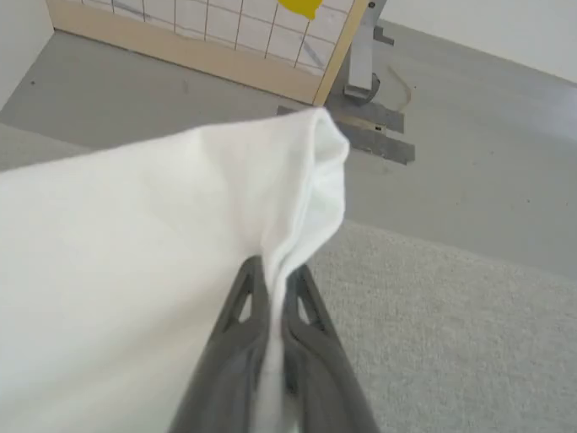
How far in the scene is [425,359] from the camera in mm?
180

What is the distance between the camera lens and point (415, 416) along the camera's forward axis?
0.165 metres

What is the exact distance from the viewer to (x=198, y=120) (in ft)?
2.172

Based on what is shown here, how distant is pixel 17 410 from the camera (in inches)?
4.99

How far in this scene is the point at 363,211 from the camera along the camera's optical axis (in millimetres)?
660

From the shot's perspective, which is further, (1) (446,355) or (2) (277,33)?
(2) (277,33)

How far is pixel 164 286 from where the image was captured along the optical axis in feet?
0.500

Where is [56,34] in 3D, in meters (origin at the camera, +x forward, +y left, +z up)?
(0.677, 0.391, 0.309)

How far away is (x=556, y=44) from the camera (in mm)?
760

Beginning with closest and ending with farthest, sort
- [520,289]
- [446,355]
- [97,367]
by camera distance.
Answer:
[97,367], [446,355], [520,289]

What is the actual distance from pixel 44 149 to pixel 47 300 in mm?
91

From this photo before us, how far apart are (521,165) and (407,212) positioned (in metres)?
0.280

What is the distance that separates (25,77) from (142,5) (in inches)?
8.65

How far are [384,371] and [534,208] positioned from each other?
707mm

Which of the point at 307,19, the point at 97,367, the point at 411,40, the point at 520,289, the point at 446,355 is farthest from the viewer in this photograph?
the point at 411,40

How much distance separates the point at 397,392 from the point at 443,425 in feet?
0.072

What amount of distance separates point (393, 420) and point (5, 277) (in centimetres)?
15.7

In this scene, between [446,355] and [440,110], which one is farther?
[440,110]

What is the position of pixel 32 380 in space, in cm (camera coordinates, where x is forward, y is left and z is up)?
(13.2, 8.7, -5.6)

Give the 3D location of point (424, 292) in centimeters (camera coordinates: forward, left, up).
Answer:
(20.1, -6.5, -3.6)

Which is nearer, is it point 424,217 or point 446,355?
point 446,355

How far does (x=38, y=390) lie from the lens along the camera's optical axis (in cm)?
13.1

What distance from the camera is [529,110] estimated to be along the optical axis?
87.6 cm
